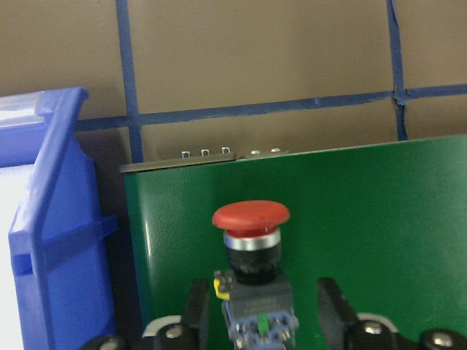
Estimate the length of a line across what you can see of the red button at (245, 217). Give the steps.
Real size ≈ 4.3 cm
Edges: (212, 217), (289, 217)
Apparent size = 289 - 212 = 77 px
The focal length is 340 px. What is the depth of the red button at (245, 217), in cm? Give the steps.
Distance = focal length * real size / apparent size = 340 * 4.3 / 77 = 19.0 cm
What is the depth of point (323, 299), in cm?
14.1
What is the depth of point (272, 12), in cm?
29.5
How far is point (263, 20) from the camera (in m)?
0.29
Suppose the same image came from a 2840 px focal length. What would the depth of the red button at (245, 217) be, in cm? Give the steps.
Distance = focal length * real size / apparent size = 2840 * 4.3 / 77 = 158.6 cm
